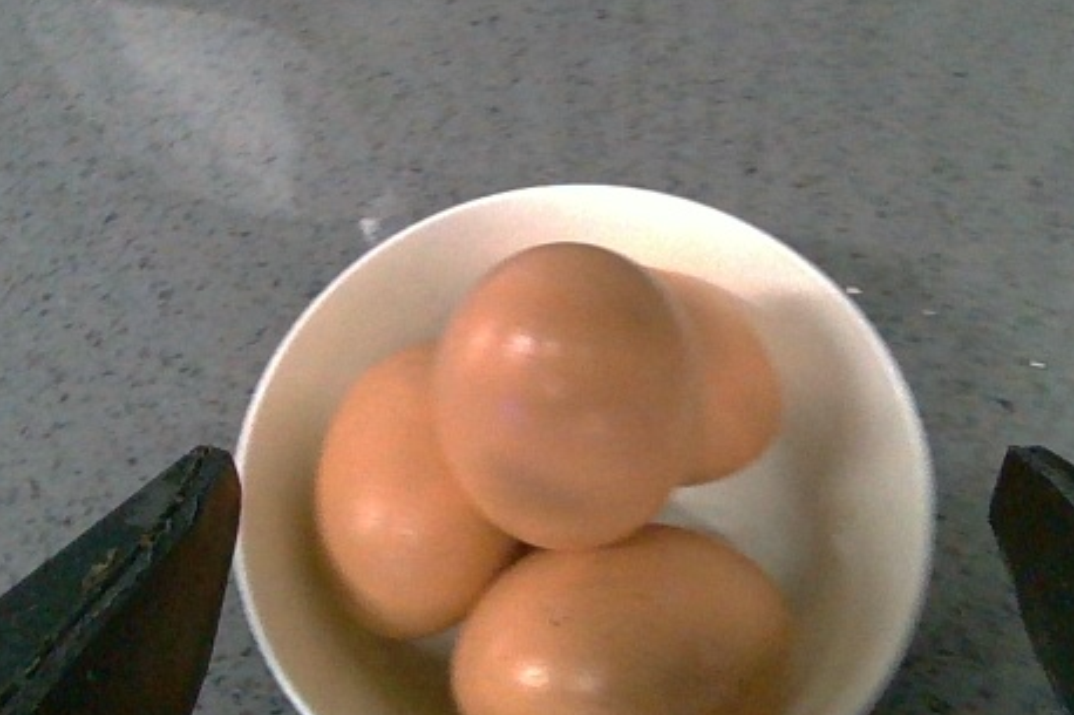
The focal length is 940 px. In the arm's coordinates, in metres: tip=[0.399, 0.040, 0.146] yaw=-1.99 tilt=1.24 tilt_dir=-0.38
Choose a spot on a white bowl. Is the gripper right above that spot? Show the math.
White bowl: pixel (892, 453)
Where the gripper would land: (608, 646)
Error right in the picture: about 0.049 m
Error up in the picture: about 0.030 m
Picture right, in the arm's axes = (cos(yaw), sin(yaw)) = (cos(-1.99), sin(-1.99)) = (-0.407, -0.913)
Picture up, in the arm's axes = (-sin(yaw), cos(yaw)) = (0.913, -0.407)
Move = error right * picture right + error up * picture up = 0.049 * (-0.407, -0.913) + 0.030 * (0.913, -0.407) = (0.007, -0.057) m
New position = tip + move = (0.399, 0.040) + (0.007, -0.057) = (0.406, -0.017) m
Length of the move = sqrt(0.007^2 + (-0.057)^2) = 0.057 m
Lined up (within 0.02 m)? 0.057 >= 0.02, so no
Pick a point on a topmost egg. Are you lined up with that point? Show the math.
Topmost egg: pixel (561, 392)
Where the gripper would land: (608, 646)
Error right in the picture: about -0.005 m
Error up in the picture: about 0.023 m
Picture right, in the arm's axes = (cos(yaw), sin(yaw)) = (cos(-1.99), sin(-1.99)) = (-0.407, -0.913)
Picture up, in the arm's axes = (-sin(yaw), cos(yaw)) = (0.913, -0.407)
Move = error right * picture right + error up * picture up = -0.005 * (-0.407, -0.913) + 0.023 * (0.913, -0.407) = (0.023, -0.005) m
New position = tip + move = (0.399, 0.040) + (0.023, -0.005) = (0.422, 0.035) m
Length of the move = sqrt(0.023^2 + (-0.005)^2) = 0.024 m
Lined up (within 0.02 m)? 0.024 >= 0.02, so no
